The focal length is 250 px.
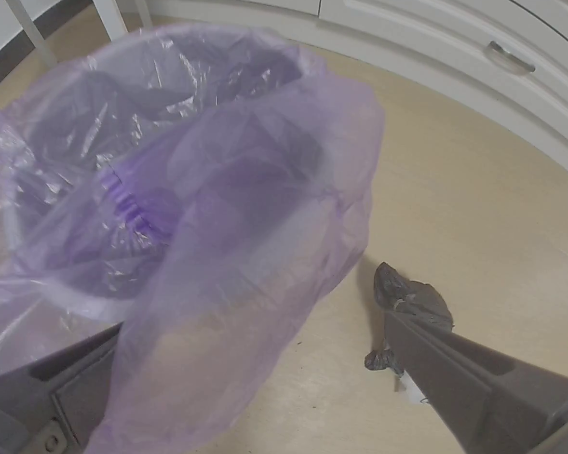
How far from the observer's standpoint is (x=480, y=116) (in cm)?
47.1

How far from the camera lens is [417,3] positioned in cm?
32.1

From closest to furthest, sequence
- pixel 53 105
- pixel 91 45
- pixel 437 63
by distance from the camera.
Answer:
1. pixel 53 105
2. pixel 437 63
3. pixel 91 45

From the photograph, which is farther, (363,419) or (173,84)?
(363,419)

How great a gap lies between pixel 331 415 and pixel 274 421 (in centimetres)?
7.4

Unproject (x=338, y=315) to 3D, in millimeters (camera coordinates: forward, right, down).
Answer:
(328, 73, 119)

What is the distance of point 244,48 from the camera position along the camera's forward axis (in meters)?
0.161

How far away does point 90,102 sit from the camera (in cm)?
15.5

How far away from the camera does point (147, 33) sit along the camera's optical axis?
0.155m

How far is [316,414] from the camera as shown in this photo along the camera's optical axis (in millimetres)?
287

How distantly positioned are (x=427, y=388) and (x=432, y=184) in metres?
0.412

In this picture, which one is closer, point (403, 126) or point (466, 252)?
point (466, 252)

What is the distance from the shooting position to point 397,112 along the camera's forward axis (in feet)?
1.481

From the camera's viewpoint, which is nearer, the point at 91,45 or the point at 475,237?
the point at 475,237

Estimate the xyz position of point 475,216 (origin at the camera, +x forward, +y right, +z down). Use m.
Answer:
(0.387, 0.340, -0.011)

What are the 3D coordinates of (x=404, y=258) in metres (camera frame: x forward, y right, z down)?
(0.358, 0.180, 0.049)

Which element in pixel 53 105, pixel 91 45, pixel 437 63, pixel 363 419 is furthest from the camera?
pixel 91 45

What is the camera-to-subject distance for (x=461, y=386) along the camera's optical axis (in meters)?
0.055

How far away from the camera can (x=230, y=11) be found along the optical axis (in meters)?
0.483

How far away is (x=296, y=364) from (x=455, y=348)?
11.11 inches

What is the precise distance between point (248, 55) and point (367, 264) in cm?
30.2

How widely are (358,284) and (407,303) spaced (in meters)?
0.104

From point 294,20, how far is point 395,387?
28.22 inches
